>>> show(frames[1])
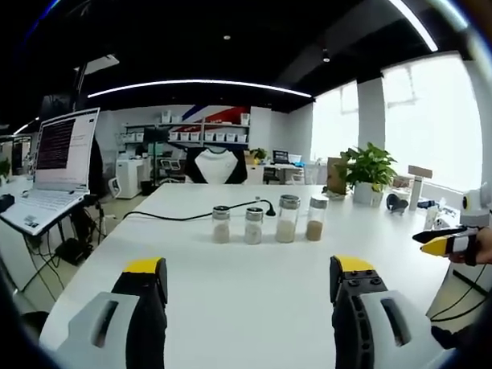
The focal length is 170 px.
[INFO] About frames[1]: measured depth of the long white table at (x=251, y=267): 0.3 m
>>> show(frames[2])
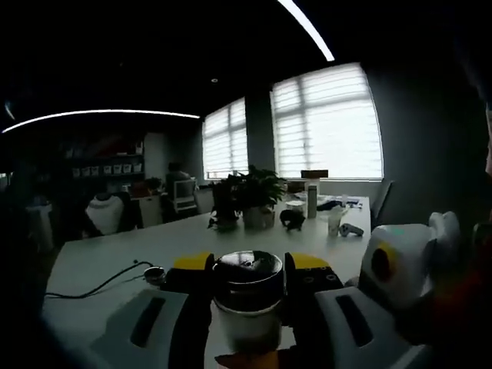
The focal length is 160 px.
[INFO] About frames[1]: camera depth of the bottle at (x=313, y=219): 0.4 m
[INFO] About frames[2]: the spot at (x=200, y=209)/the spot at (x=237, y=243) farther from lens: the spot at (x=200, y=209)
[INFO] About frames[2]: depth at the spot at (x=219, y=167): 3.9 m
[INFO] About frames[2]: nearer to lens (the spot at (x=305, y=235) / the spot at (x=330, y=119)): the spot at (x=305, y=235)
